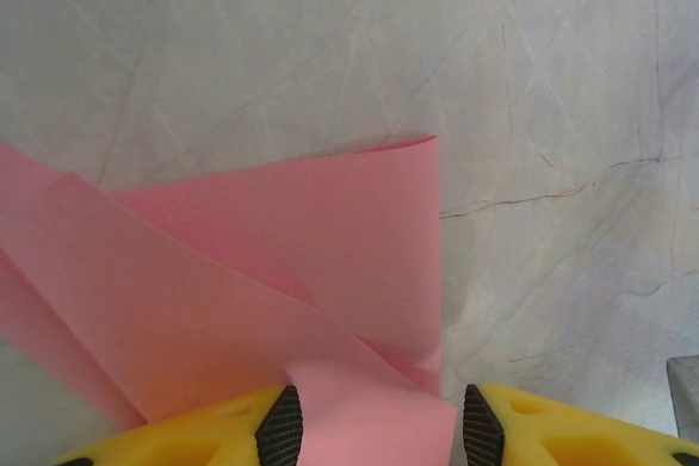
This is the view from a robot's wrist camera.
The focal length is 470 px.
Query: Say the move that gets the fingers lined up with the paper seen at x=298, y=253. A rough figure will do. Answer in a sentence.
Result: The lateral and vertical move bringing the gripper in line with the paper seen at x=298, y=253 is 14 millimeters to the left and 32 millimeters up.
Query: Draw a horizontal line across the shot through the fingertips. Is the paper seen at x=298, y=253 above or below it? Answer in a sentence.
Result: The paper seen at x=298, y=253 appears above the fingertips in the shot.
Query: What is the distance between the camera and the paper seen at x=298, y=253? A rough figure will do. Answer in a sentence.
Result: The paper seen at x=298, y=253 lies at roughly 83 millimeters from the camera.
